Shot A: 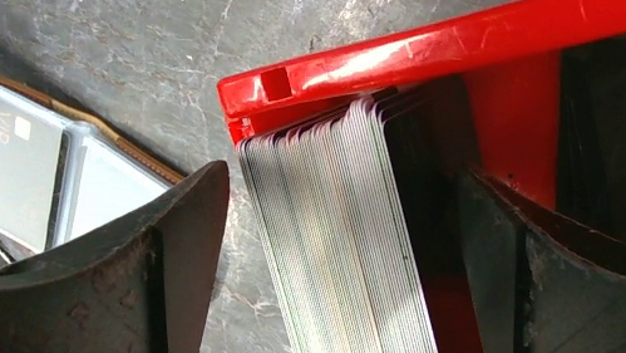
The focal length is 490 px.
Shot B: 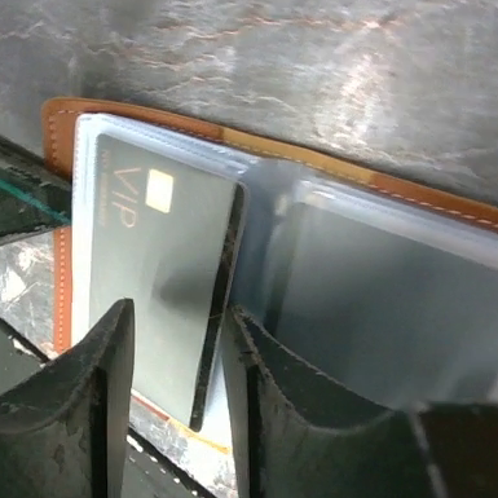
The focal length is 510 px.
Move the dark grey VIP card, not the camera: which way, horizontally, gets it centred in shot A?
Right
